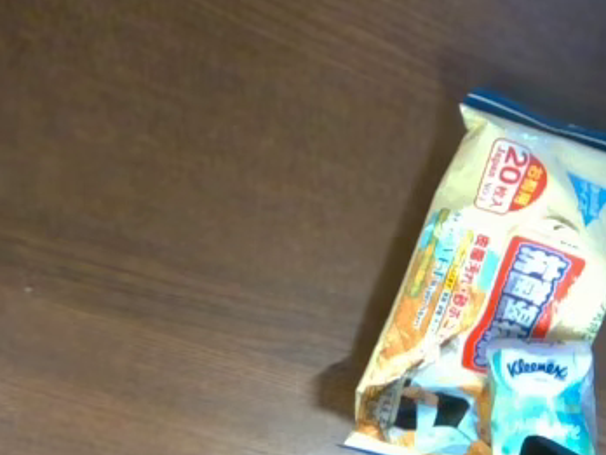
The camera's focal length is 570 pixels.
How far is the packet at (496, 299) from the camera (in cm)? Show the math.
Physical size ~ 11.7 cm
Edge pixels: (409, 267), (594, 335)
Size in the image = sqrt((594 - 409)**2 + (335 - 267)**2) = 197 px
Distance = focal length * physical size / size in the image = 570 * 11.7 / 197 = 33.9 cm
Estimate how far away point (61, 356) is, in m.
0.32
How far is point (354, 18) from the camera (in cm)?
31.6
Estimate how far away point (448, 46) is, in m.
0.33
